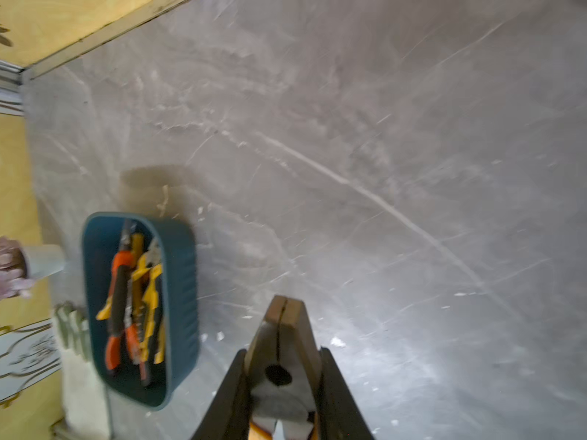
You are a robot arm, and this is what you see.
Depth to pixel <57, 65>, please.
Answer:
43.1 cm
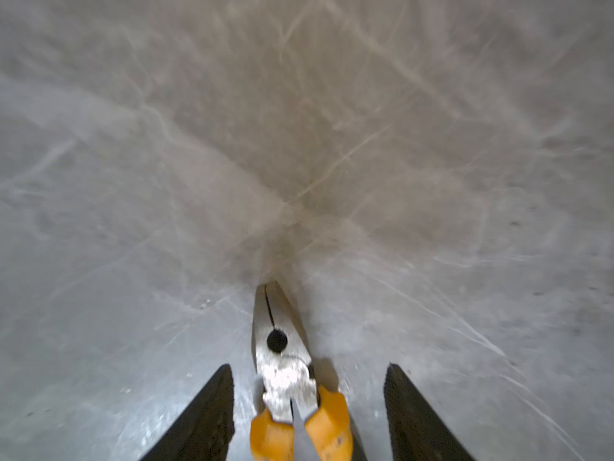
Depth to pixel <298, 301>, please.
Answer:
12.2 cm
